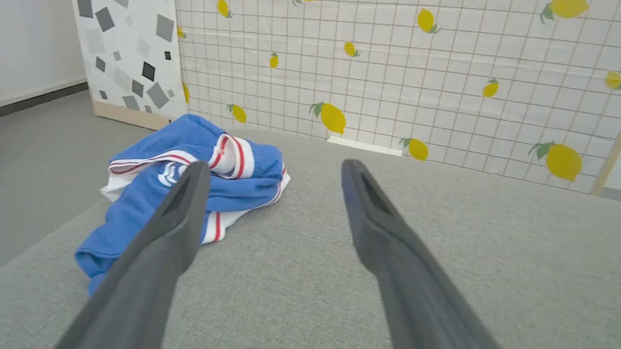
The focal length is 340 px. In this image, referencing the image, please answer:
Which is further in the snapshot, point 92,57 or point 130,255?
point 92,57

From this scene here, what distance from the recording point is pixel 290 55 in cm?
99.1

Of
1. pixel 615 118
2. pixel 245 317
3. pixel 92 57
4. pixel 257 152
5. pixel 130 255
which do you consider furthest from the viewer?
pixel 92 57

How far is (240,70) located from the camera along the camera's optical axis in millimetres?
1067

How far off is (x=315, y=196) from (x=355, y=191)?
0.295m

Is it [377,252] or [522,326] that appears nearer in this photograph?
[377,252]

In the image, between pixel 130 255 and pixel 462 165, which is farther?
pixel 462 165

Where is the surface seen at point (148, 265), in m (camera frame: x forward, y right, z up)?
(0.067, -0.034, -0.019)

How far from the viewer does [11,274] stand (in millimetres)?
262

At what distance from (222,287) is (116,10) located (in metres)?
1.262

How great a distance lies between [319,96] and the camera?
1026 millimetres

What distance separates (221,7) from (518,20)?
790mm

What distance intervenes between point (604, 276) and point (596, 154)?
0.716 metres

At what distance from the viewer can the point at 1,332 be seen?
0.216 metres

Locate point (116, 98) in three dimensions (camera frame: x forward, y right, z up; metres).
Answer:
(1.320, -0.841, 0.331)

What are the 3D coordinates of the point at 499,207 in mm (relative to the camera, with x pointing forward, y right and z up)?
(402, 207, -36)

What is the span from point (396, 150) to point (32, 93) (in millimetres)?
1707

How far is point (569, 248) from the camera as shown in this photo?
0.349 meters

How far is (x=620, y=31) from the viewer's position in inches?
29.39

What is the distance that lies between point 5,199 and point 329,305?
43.95 inches

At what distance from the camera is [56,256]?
0.286 metres

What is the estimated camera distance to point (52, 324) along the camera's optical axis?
228 mm

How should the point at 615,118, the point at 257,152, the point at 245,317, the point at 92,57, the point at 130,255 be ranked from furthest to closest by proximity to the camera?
1. the point at 92,57
2. the point at 615,118
3. the point at 257,152
4. the point at 245,317
5. the point at 130,255
